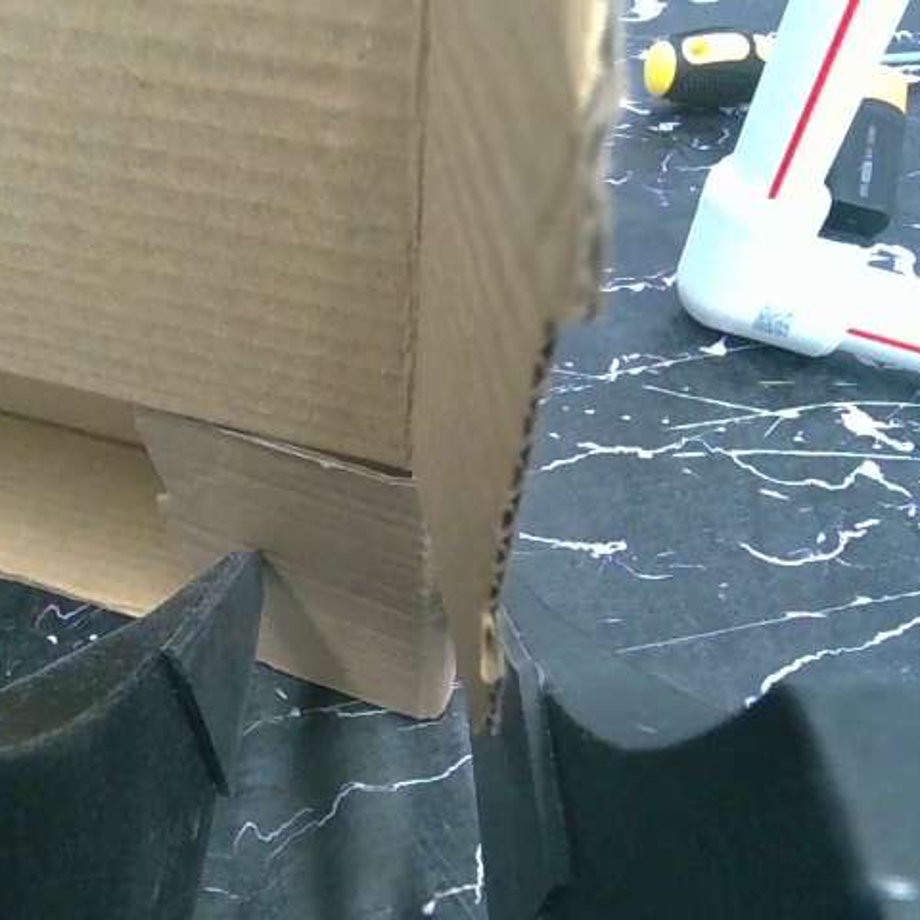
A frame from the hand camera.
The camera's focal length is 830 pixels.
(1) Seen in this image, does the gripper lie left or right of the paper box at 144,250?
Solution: right
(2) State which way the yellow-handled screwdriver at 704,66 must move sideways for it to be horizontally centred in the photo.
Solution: left
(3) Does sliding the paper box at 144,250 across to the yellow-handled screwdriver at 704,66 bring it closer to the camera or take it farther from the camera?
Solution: farther
